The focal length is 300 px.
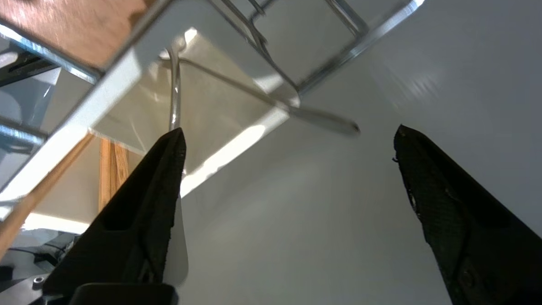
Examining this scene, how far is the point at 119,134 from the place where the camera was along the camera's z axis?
16.1cm

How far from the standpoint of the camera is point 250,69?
13.8cm

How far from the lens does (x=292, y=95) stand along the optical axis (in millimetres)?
153

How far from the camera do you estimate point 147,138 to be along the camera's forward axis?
17.9 centimetres

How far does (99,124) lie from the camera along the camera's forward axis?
151 millimetres

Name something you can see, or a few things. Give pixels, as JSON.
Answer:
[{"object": "cup", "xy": [230, 105]}]

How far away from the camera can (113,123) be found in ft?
0.526

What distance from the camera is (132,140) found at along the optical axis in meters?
0.167
